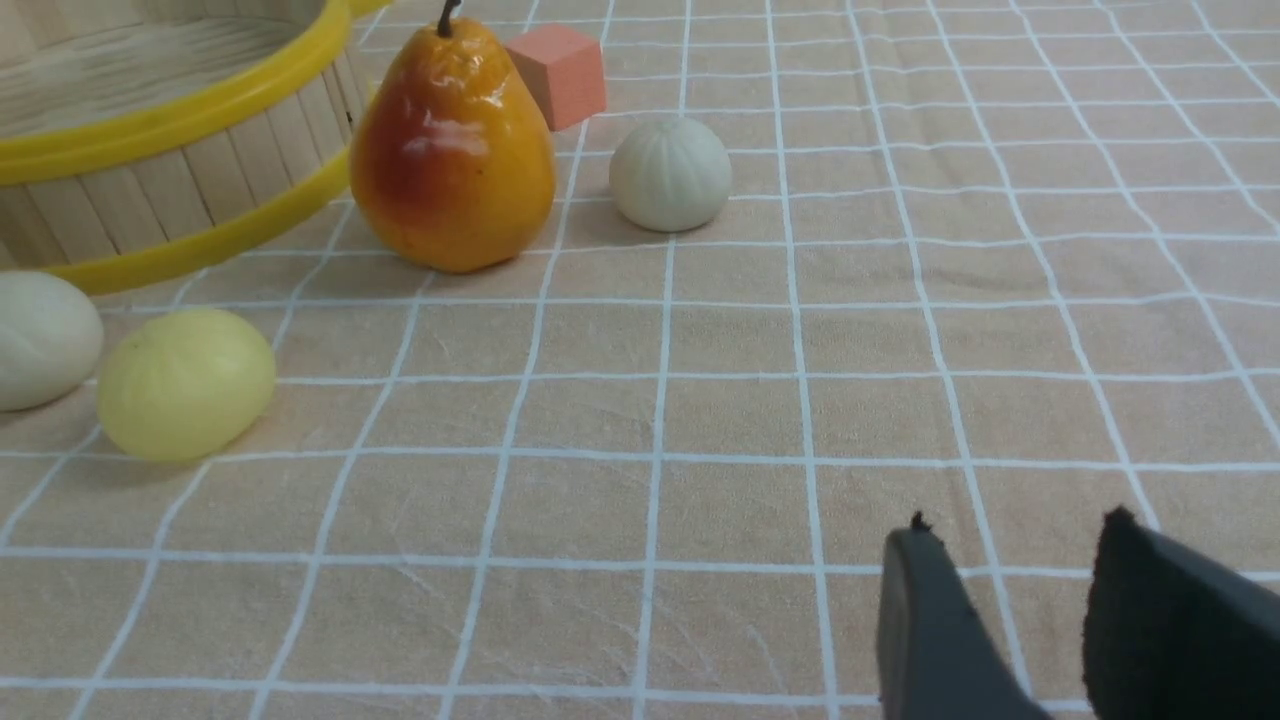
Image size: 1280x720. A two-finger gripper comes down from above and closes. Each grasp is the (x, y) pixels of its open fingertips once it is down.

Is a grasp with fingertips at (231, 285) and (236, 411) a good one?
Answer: No

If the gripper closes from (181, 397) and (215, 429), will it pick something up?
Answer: No

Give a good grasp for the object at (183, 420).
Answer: [[92, 454], [304, 365]]

